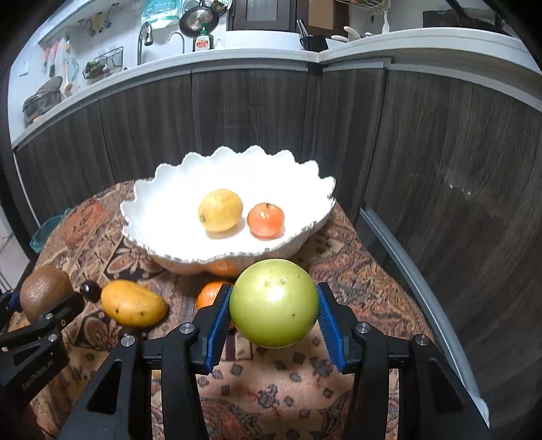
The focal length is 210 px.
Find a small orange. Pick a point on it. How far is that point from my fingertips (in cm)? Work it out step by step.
Where the fingertips would meet: pixel (275, 290), depth ≈ 12.9 cm
Small orange: pixel (266, 217), depth ≈ 24.7 cm
Forward = object depth - fingertip depth = 24.7 - 12.9 = 11.8 cm
Right of the fingertips ≈ -1.0 cm
Down from the fingertips ≈ -5.4 cm
Distance = √(forward² + right² + down²) = √(11.8² + (-1.0)² + (-5.4)²) = 13.0 cm
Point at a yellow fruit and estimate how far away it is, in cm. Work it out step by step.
Location: (221, 208)
Opposite edges: (200, 221), (240, 199)
Apparent span = √((240 - 200)² + (221 - 199)²) = 46 px
Physical span ≈ 5.6 cm
Distance from the camera = focal length · physical span / apparent span = 210 · 5.6 / 46 = 25.6 cm
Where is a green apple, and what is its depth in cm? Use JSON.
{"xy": [273, 300], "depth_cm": 8.9}
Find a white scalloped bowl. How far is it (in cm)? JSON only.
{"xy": [162, 220], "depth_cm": 27.2}
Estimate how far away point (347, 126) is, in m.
0.461
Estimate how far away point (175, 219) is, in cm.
28.5
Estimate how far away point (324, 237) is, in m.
0.275
